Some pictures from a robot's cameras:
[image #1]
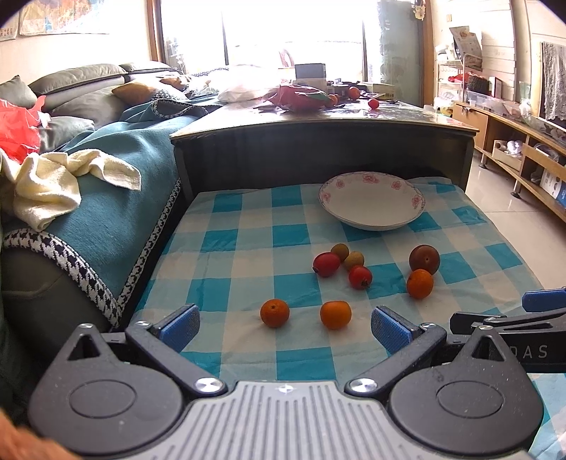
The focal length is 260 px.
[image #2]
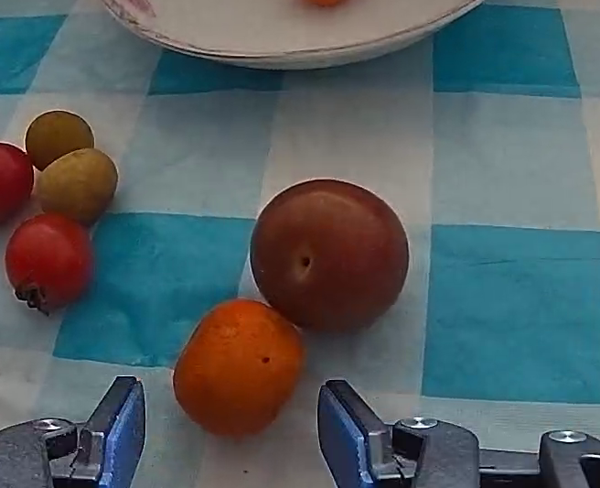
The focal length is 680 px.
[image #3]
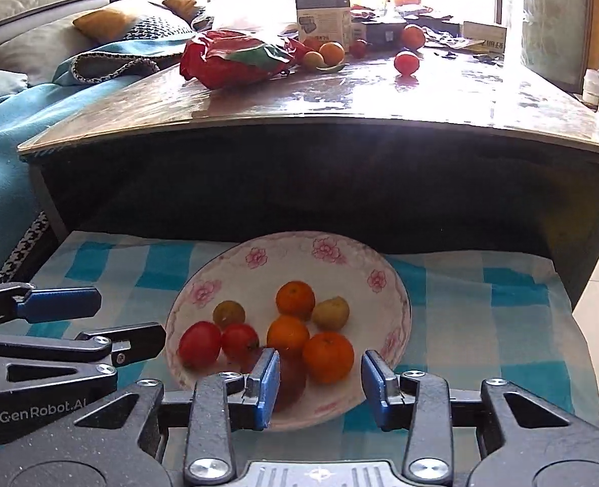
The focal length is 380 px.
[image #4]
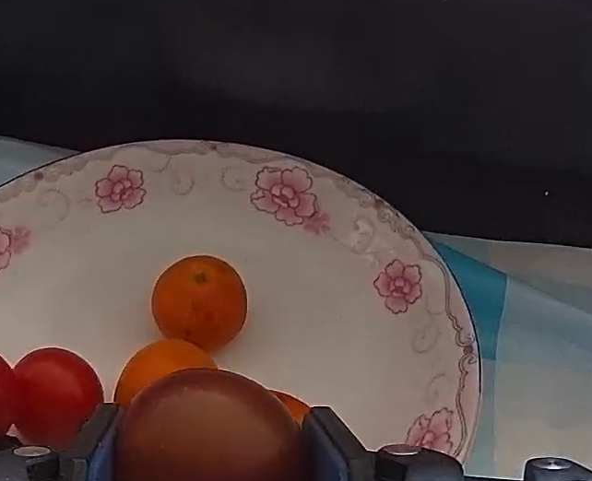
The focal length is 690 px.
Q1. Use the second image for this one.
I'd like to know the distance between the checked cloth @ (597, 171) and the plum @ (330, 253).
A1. It's about 10.5 cm.

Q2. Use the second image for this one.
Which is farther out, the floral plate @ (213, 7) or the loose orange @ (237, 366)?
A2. Probably the floral plate.

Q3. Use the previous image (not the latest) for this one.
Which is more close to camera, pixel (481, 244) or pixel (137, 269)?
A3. Going with pixel (481, 244).

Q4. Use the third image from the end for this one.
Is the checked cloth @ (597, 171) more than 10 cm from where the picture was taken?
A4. Yes.

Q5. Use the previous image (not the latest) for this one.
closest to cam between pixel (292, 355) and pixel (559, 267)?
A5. Pixel (292, 355) is in front.

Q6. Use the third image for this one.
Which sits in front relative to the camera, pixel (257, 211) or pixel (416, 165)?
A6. Should be pixel (416, 165).

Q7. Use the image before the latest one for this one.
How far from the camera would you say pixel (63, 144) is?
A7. It's about 32.7 cm away.

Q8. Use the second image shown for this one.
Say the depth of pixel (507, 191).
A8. Estimated at 21.0 cm.

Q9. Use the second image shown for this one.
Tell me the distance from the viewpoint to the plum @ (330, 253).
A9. Depth: 16.4 cm.

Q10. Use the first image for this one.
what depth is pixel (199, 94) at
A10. It's about 150.4 cm away.

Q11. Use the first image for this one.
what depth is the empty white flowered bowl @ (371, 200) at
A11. Maybe 44.9 cm.

